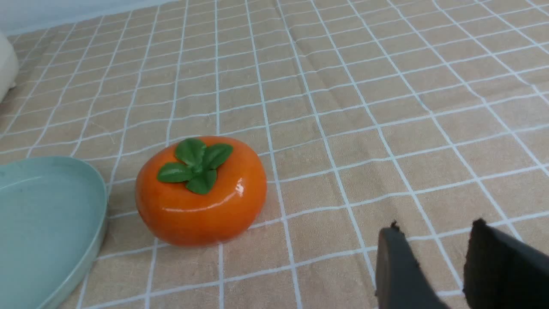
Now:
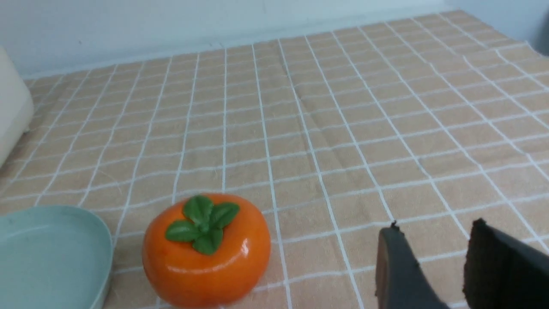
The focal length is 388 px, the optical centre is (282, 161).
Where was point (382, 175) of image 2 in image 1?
[382, 113]
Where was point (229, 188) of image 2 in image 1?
[224, 133]
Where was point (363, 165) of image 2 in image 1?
[361, 104]
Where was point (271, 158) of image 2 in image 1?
[266, 101]
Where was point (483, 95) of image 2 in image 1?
[487, 28]
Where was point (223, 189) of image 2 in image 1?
[217, 134]
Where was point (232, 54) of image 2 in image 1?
[222, 0]
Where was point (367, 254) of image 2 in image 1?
[366, 190]
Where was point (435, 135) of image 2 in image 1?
[437, 71]
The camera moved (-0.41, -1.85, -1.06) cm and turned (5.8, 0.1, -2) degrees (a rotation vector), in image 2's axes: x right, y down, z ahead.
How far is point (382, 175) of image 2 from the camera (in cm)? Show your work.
Match in image 1: (382, 113)
Lens distortion: small
Corrected for the turn = (382, 113) rotated by (-5.8, -0.1, 2) degrees = (382, 156)
Disparity in y = 156 - 175 = -19 px
Pixels from centre = 156 - 161 = -5 px
Depth = (focal length · move down - pixels from centre · move ahead) / disparity = (388 · (-1.85) - (-5) · (-1.06)) / (-19) = (-717.8 - 5.3) / (-19) = -723.1 / (-19) = 38.1 cm
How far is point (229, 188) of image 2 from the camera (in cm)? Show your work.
Match in image 1: (224, 133)
Lens distortion: small
Corrected for the turn = (224, 133) rotated by (-5.8, -0.1, 2) degrees = (224, 170)
Disparity in y = 170 - 188 = -18 px
Pixels from centre = 170 - 161 = 9 px
Depth = (focal length · move down - pixels from centre · move ahead) / disparity = (388 · (-1.85) - 9 · (-1.06)) / (-18) = (-717.8 - (-9.54)) / (-18) = -708.26 / (-18) = 39.3 cm
